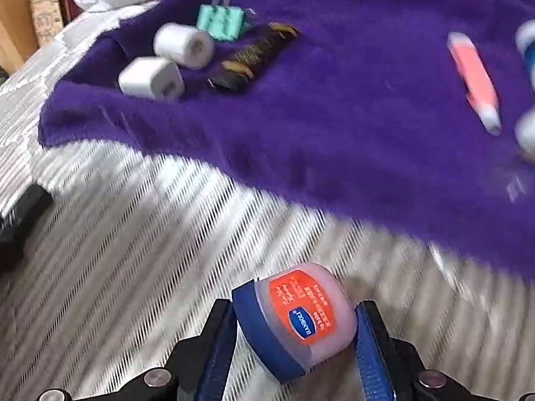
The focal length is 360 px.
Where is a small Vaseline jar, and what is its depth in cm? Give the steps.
Location: (295, 315)
Edges: (249, 343), (342, 290)
Apparent size = √((342 − 249)² + (343 − 290)²) = 107 px
Physical size ≈ 3.4 cm
Distance = focal length × physical size ÷ apparent size = 360 × 3.4 ÷ 107 = 11.4 cm
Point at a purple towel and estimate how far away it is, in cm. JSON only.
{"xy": [361, 125], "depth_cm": 17.9}
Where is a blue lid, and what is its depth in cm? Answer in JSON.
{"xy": [283, 366], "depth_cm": 10.4}
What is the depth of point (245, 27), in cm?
24.2
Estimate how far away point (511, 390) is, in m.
0.106
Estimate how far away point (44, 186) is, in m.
0.191
